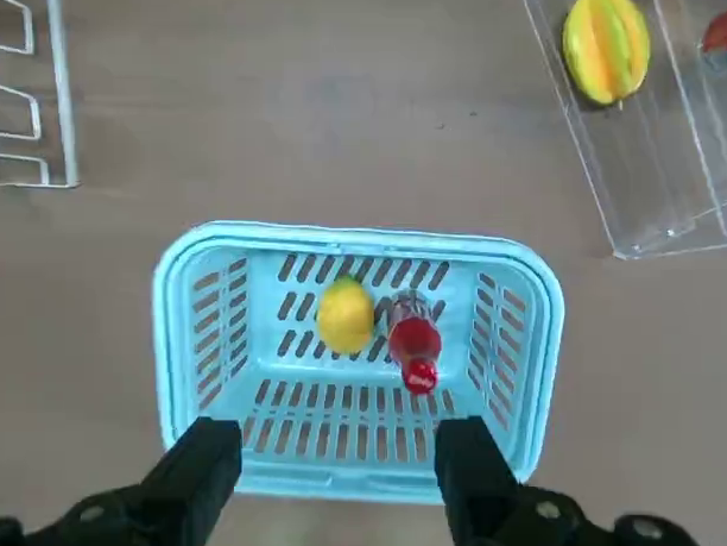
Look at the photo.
i need the depth for the spot at (x=29, y=318)
Answer in centimeters. Roughly is fine. -> Roughly 56cm.
More than 80cm between the camera and the red drink bottle at (x=413, y=340)? Return a boolean. -> False
From where the camera stands, is the yellow fruit at (x=346, y=315) or the blue basket at (x=535, y=350) closer? -> The blue basket sits closer.
The spot at (x=406, y=224) closer than 100cm to the lens? Return a boolean. -> True
Determine whether the spot at (x=525, y=413) is positioned at a distance of less than 20cm from the camera. Return a boolean. -> False
Checking: how far is the spot at (x=566, y=157) from my camera right now in centimeters? Roughly is fine. -> About 50cm.
Estimate the distance that separates the yellow fruit at (x=346, y=315) and the spot at (x=130, y=48). Answer in centimeters. Roughly is fine. -> My estimate is 36cm.
depth of the spot at (x=669, y=330)
Answer in centimeters. Roughly is fine. -> Depth: 54cm.
